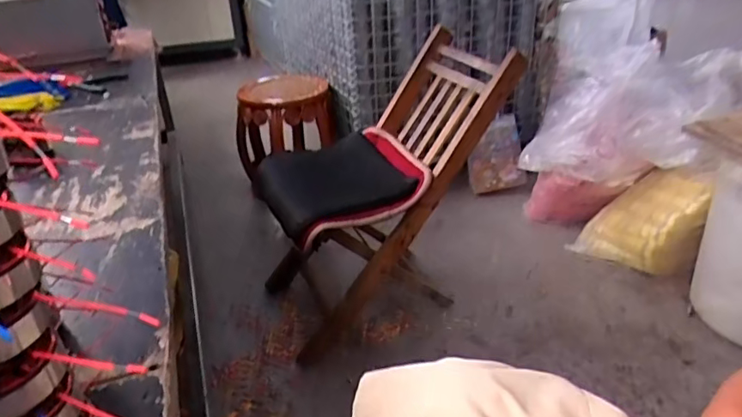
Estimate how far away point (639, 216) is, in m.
1.41
